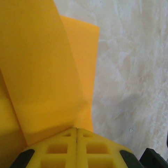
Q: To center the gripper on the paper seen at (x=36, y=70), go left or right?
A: left
